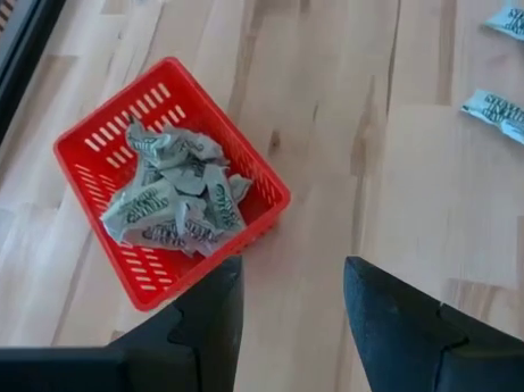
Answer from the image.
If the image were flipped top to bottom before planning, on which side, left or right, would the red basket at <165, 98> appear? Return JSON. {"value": "left"}
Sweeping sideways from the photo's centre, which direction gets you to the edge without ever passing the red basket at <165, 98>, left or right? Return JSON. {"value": "right"}
